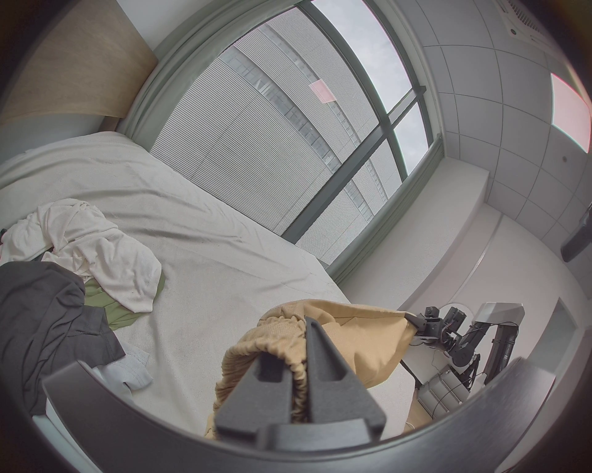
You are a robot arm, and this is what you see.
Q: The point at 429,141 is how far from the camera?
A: 1.76 meters.
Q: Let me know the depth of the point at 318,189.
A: 1.50 meters.
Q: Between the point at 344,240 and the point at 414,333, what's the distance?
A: 1.62 meters.
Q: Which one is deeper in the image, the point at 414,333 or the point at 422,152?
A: The point at 422,152.
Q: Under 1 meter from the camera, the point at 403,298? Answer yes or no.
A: No.
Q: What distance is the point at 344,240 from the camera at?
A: 1.88 meters.
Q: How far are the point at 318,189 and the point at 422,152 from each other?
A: 1.86 meters.
